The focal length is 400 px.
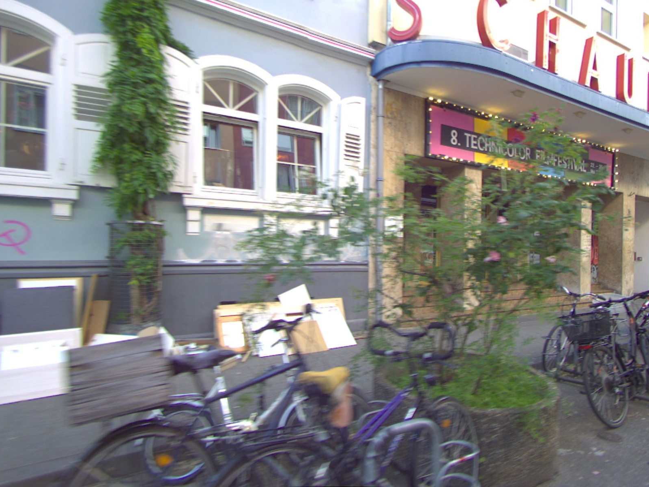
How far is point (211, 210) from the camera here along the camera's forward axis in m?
5.46

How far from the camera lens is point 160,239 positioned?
5.11 m

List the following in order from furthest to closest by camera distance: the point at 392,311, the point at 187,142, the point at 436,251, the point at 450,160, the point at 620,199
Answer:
1. the point at 620,199
2. the point at 450,160
3. the point at 392,311
4. the point at 187,142
5. the point at 436,251

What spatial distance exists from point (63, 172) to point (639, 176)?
1404 cm

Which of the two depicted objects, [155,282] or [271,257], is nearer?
[271,257]

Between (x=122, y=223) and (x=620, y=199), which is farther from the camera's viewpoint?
(x=620, y=199)

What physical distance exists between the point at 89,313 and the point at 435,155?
232 inches

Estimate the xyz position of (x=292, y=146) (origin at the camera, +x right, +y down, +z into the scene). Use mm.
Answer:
(-505, -1491, 6412)

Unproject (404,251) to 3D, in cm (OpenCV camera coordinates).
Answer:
(56, 5, 276)

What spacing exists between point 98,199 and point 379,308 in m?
4.32

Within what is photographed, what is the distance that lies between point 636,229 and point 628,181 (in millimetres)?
2917

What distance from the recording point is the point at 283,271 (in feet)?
7.89

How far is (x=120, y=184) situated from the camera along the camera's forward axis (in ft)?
14.9

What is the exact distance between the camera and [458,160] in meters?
7.75

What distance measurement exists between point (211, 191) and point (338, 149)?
6.76 feet

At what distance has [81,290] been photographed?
4.65m

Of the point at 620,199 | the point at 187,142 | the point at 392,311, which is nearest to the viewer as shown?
the point at 187,142

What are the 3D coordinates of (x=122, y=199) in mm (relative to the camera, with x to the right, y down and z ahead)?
(-2310, -480, 4662)

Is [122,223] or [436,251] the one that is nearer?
[436,251]

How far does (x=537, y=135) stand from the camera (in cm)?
325

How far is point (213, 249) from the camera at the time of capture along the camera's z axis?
5.44 m

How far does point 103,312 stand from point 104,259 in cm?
59

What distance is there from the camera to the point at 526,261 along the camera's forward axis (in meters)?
2.61
